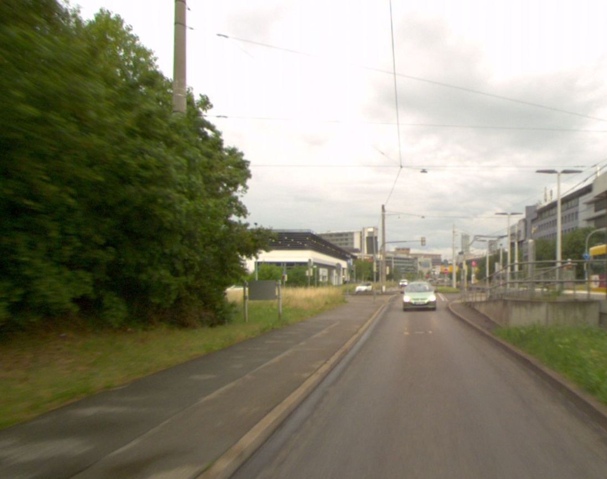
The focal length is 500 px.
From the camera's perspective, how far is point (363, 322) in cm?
1814

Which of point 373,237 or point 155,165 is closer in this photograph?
point 155,165

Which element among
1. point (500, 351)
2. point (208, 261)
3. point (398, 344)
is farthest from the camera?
point (208, 261)

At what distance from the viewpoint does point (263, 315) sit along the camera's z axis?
66.3 feet

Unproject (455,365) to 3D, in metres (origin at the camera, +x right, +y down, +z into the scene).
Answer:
(2.92, 2.41, 9.10)

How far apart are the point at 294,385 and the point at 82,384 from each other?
297 cm

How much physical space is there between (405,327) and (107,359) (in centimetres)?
996

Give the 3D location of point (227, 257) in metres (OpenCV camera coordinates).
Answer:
(-1.94, 0.58, 15.64)

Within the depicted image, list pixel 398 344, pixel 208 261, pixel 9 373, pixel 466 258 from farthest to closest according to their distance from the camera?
pixel 466 258
pixel 208 261
pixel 398 344
pixel 9 373

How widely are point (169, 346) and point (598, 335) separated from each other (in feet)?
30.0

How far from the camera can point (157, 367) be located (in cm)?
926

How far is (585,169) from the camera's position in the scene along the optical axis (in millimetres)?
16723

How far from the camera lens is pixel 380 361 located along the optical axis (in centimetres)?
1027

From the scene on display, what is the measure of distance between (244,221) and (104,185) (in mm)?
7939

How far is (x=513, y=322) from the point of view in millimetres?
11247

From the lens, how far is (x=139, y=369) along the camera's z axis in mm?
9295

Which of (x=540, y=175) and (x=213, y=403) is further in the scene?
(x=540, y=175)

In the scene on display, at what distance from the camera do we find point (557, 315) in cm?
1008

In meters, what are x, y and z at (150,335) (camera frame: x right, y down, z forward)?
(-3.31, 2.29, 12.95)

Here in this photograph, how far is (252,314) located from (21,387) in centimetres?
1293

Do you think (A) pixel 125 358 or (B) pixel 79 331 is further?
(B) pixel 79 331

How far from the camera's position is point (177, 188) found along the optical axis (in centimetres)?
1126

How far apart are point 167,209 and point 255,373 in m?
3.48
